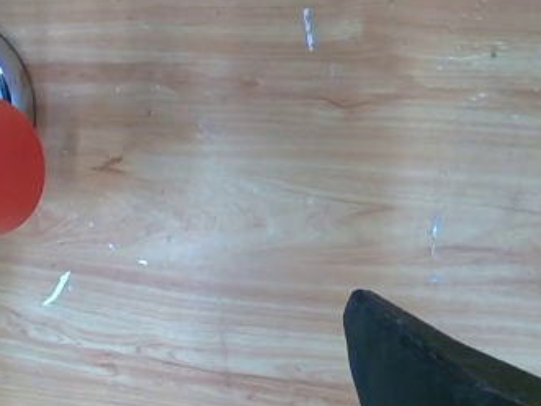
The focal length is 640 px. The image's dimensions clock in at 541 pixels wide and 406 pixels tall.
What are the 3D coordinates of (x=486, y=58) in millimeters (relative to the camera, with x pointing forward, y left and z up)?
(389, -123, 83)

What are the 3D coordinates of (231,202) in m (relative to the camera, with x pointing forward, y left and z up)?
(0.421, 0.027, 0.000)

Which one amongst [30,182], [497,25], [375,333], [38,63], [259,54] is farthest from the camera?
[38,63]

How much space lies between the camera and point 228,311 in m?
0.43

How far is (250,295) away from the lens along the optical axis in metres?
0.42

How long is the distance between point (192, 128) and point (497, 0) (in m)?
0.20

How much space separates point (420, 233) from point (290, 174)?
0.287ft

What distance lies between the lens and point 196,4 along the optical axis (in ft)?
1.37

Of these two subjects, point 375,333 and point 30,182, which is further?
point 30,182

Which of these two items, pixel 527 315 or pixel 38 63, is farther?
pixel 38 63

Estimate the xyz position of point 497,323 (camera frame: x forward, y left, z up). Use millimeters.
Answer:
(397, -134, -72)

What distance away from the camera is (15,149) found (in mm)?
335

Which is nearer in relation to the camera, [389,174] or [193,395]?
[389,174]

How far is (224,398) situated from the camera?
1.413 feet

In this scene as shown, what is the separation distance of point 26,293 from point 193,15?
233mm

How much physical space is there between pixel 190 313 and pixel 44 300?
0.370 feet

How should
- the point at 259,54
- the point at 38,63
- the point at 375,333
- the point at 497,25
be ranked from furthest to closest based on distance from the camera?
1. the point at 38,63
2. the point at 259,54
3. the point at 497,25
4. the point at 375,333

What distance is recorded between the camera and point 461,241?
39.8cm

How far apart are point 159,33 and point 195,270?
6.33 inches

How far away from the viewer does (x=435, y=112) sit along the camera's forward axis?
0.40 metres

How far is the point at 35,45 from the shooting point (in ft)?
1.44

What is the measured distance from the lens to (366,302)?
0.466 feet

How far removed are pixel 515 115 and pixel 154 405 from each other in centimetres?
29.9
